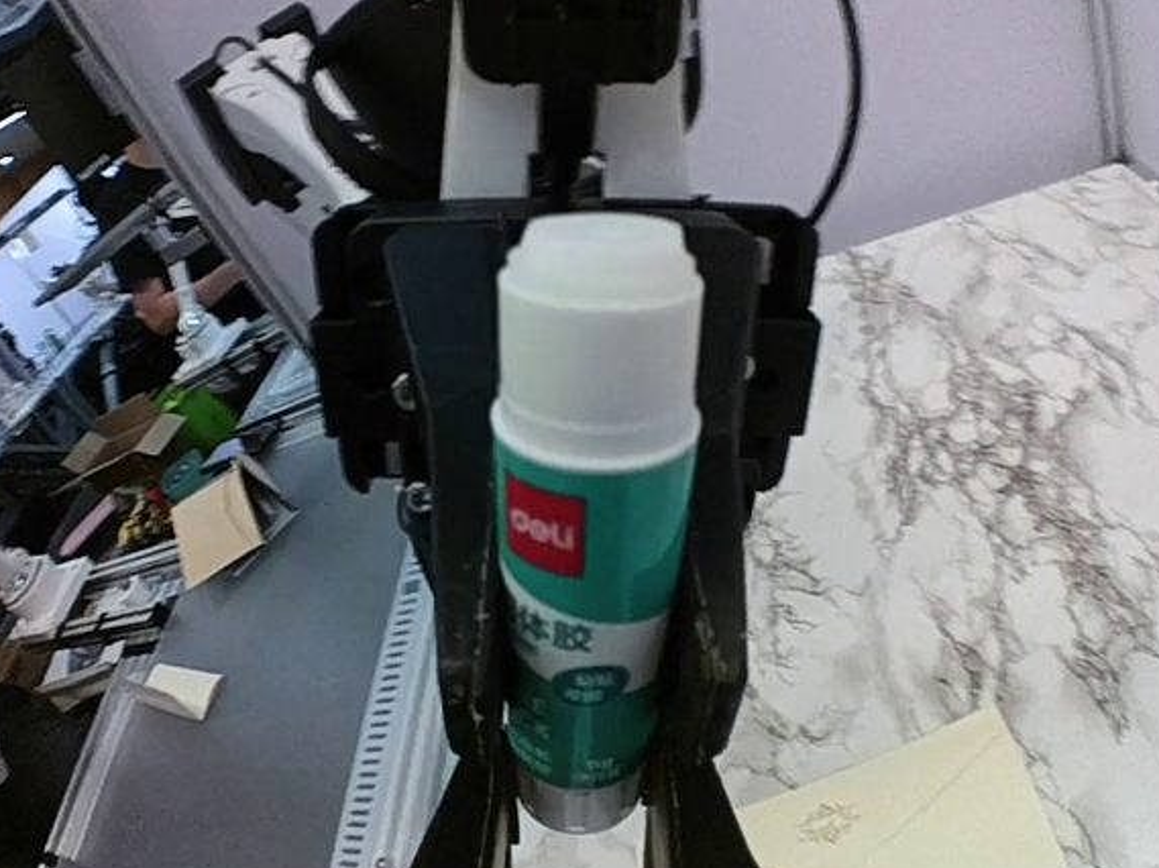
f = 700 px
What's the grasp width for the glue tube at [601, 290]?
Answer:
1.8 cm.
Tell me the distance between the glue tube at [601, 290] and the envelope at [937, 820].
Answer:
37.7 cm.
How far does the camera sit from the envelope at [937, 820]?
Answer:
28.3 cm.
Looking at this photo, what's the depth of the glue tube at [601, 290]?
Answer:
5.5 cm.
